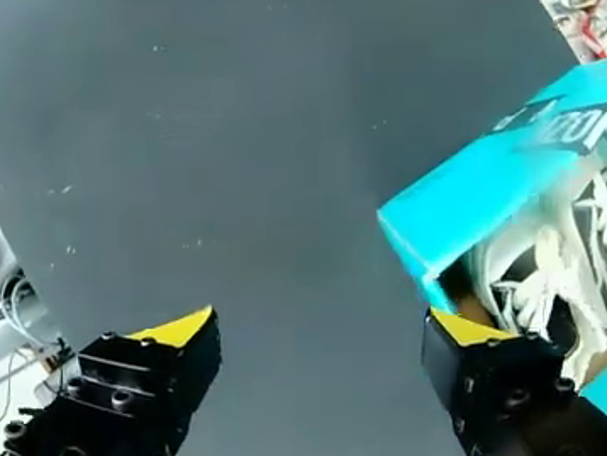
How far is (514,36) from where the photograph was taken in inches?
10.75

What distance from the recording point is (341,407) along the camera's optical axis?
368 millimetres

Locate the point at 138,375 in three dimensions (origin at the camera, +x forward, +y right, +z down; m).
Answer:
(0.072, -0.038, 0.035)

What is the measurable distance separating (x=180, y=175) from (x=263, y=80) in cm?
11.6

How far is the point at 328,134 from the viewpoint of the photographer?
0.305 m

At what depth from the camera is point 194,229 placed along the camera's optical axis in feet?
1.079

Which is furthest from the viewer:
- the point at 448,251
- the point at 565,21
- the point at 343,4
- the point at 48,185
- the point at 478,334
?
the point at 565,21

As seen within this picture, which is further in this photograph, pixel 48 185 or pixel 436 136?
pixel 48 185

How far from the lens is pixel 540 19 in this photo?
0.266 m

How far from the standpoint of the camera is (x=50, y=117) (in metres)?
0.312

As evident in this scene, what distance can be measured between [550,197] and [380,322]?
0.198 meters

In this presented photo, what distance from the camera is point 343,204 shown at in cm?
31.7

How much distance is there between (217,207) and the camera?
0.323 meters

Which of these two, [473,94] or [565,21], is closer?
[473,94]

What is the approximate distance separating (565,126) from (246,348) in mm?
342

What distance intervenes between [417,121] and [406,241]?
14.1 cm

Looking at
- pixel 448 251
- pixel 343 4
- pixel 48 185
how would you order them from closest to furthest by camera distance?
1. pixel 448 251
2. pixel 343 4
3. pixel 48 185

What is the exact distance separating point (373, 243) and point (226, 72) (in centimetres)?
20.7

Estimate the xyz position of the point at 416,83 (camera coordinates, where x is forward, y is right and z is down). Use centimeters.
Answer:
(29.1, 10.1, -12.8)

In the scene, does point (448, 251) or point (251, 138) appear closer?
point (448, 251)

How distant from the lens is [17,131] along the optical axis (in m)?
0.317

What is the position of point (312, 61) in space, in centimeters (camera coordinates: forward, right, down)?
(29.2, 0.7, -14.6)

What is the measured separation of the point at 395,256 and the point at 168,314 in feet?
0.778
